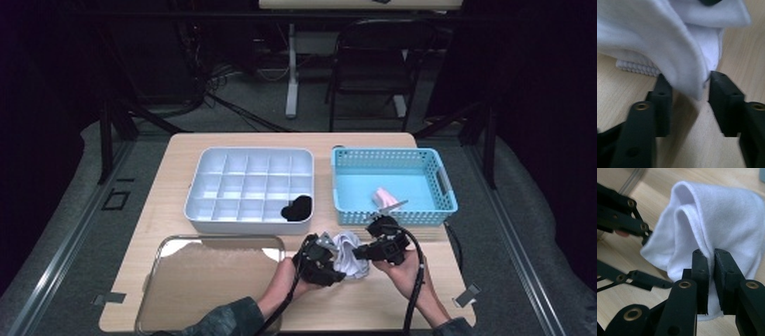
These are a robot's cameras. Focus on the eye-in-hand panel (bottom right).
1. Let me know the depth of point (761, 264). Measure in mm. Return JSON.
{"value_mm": 143}
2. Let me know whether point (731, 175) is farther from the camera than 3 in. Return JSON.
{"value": true}
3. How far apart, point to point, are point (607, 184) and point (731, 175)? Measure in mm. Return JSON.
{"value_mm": 182}
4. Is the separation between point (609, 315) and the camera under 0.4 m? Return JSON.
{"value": true}
